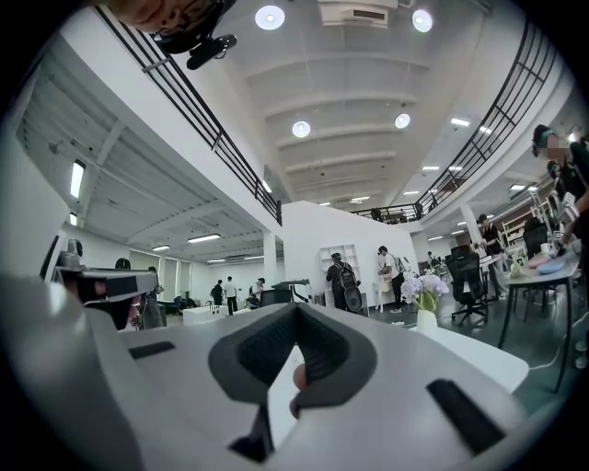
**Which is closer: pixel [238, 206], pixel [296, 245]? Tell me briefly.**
Looks like pixel [238, 206].

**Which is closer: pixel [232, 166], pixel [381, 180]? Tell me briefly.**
Looks like pixel [232, 166].

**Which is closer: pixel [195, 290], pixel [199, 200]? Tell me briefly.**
Looks like pixel [199, 200].

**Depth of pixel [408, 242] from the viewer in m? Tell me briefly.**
Somewhere near 3.94 m.

